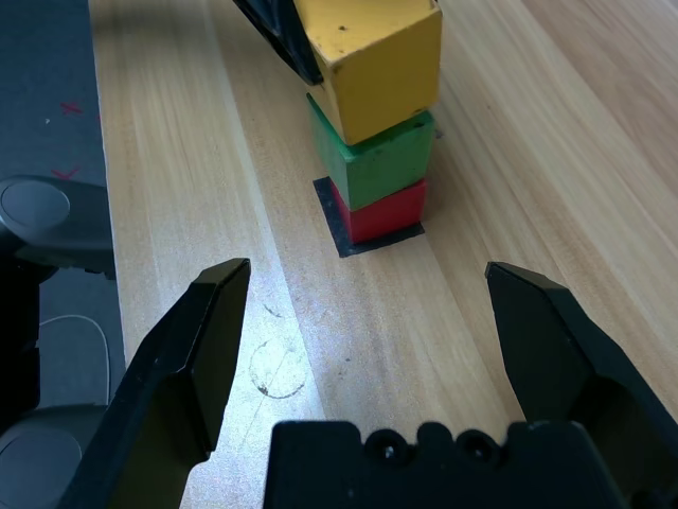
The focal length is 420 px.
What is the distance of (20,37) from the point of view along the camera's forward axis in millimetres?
1492

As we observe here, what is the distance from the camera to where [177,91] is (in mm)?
300

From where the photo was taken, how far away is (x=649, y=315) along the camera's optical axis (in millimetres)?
199

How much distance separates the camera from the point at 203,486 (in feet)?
0.630

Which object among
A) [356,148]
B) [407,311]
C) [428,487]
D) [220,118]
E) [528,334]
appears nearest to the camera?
[428,487]

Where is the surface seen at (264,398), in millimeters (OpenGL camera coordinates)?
(-34, -71, -207)

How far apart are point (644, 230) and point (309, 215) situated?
182mm

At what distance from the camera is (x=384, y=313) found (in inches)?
8.63

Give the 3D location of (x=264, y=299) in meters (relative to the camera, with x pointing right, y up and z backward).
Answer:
(-0.038, -0.025, -0.229)

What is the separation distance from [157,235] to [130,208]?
0.097 feet

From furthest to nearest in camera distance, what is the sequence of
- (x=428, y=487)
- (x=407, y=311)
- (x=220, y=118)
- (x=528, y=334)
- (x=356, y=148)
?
1. (x=220, y=118)
2. (x=407, y=311)
3. (x=356, y=148)
4. (x=528, y=334)
5. (x=428, y=487)

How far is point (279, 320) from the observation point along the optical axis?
0.223m

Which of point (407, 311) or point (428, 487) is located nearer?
point (428, 487)

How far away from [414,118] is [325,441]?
14.1 cm

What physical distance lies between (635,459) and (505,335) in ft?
0.150

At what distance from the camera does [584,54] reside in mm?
277

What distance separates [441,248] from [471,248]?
0.054 feet

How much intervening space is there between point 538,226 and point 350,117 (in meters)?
0.138

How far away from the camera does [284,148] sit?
0.270m

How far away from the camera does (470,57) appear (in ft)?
0.943

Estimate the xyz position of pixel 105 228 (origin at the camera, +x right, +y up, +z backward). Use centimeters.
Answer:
(-23.5, 2.7, -42.8)

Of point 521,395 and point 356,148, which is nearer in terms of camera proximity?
point 521,395
